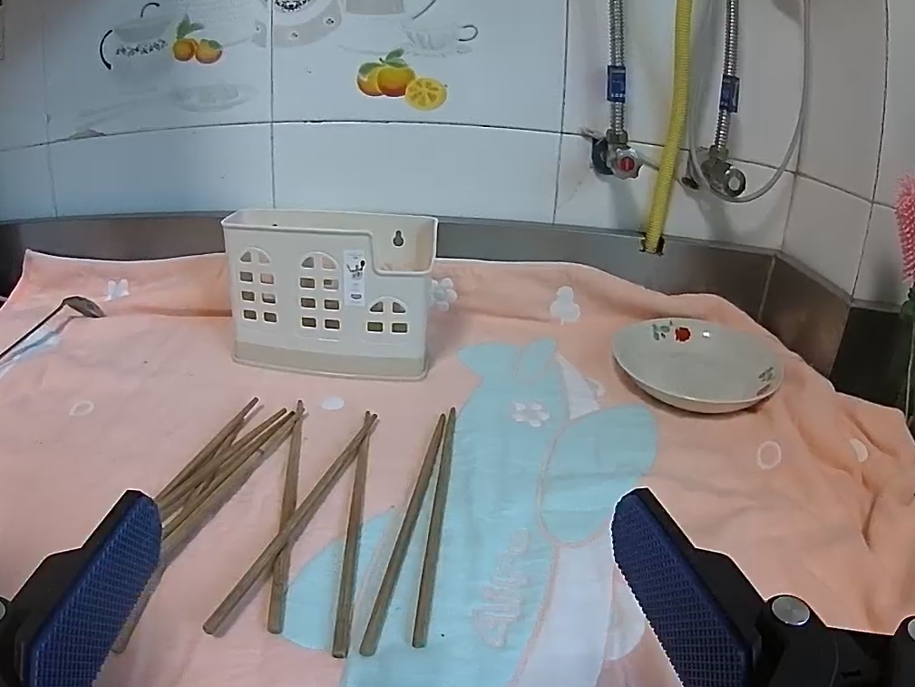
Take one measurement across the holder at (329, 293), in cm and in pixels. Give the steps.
True size ≈ 18.7 cm
Edges: (230, 288), (429, 299)
Size in the image = √((429 - 230)² + (299 - 288)²) = 199 px
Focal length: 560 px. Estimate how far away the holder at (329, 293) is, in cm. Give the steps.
Distance = focal length × true size / size in the image = 560 × 18.7 / 199 = 52.6 cm
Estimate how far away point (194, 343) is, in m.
0.581
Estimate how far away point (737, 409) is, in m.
0.434
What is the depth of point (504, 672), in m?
0.248
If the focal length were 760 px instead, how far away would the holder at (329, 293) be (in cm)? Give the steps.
Distance = focal length × true size / size in the image = 760 × 18.7 / 199 = 71.4 cm
